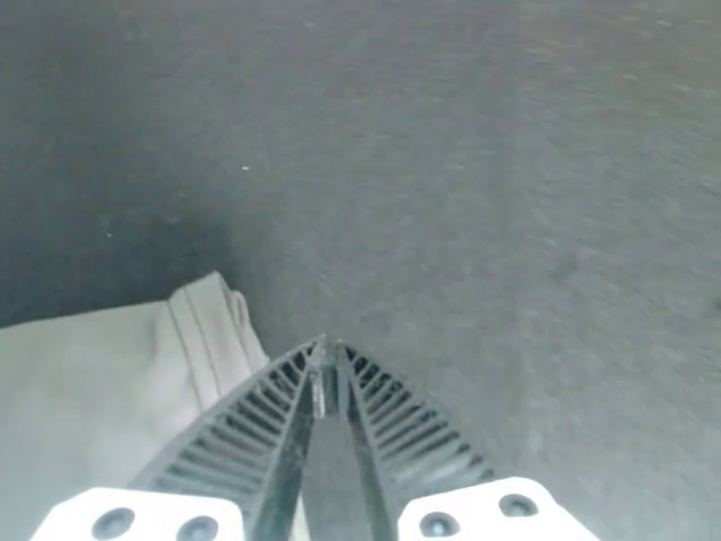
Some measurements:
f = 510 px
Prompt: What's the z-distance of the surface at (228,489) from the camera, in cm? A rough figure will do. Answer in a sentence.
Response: In this image, the depth of the surface at (228,489) is roughly 7 centimeters.

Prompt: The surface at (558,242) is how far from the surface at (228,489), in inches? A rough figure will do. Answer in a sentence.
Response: The direct distance between the surface at (228,489) and the surface at (558,242) works out to 7 inches.

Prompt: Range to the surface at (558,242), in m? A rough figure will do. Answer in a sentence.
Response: The camera sees the surface at (558,242) at a depth of 0.22 meters.

